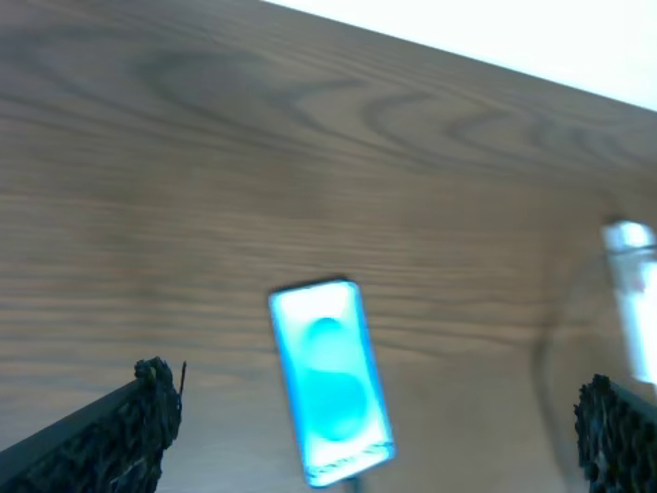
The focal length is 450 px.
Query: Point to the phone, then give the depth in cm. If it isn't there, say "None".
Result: (330, 381), 36.6 cm
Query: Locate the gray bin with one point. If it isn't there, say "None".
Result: None
